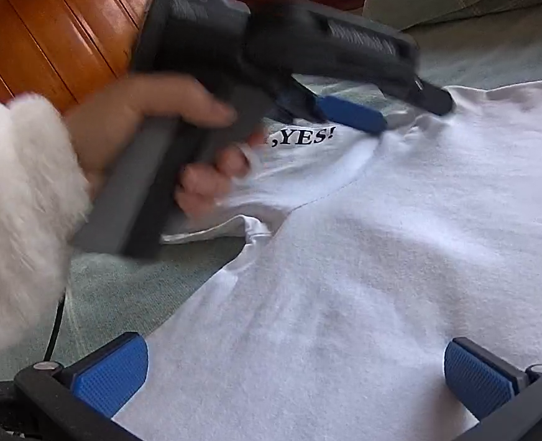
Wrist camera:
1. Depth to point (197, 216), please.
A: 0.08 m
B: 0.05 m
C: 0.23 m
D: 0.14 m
C
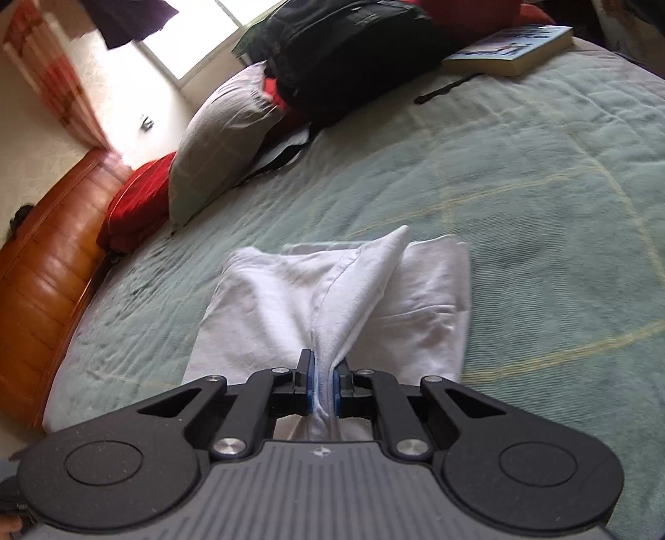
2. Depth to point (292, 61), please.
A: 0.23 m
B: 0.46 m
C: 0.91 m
B
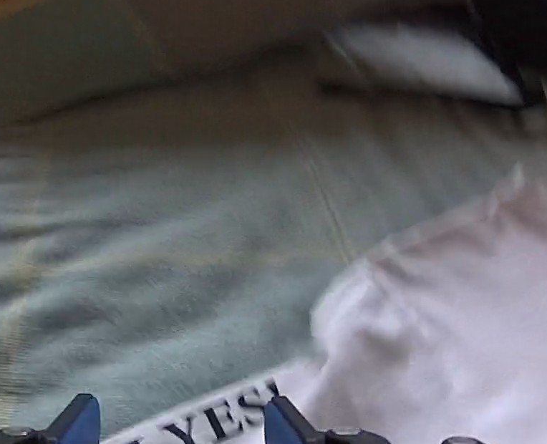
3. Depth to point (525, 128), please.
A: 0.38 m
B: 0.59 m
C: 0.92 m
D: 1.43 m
A
